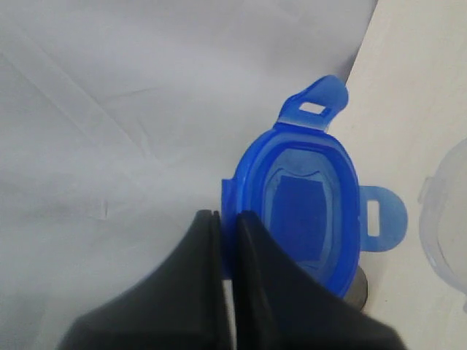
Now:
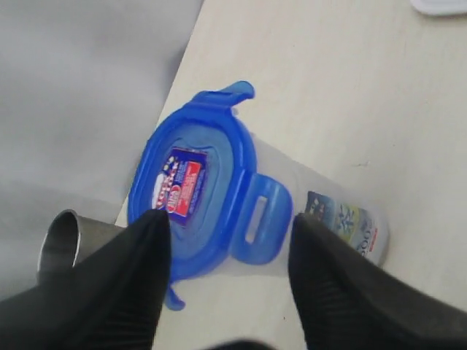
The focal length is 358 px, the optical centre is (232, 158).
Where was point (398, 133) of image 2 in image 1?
out of view
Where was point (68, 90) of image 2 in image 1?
[239, 112]
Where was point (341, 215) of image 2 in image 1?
out of view
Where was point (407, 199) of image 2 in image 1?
out of view
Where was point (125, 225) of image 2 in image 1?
hidden
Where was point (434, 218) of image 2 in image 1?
out of view
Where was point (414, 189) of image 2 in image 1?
out of view
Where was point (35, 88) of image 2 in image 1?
[212, 113]
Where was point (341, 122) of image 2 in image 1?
out of view
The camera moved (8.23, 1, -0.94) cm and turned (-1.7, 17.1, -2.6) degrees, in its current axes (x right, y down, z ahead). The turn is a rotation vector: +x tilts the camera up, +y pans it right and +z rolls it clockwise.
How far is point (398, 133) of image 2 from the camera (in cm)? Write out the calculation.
Match in image 1: out of view, so can't triangulate
Depth ≈ 29.0 cm
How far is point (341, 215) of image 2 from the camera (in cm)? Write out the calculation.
Match in image 1: out of view, so can't triangulate
Depth ≈ 22.0 cm
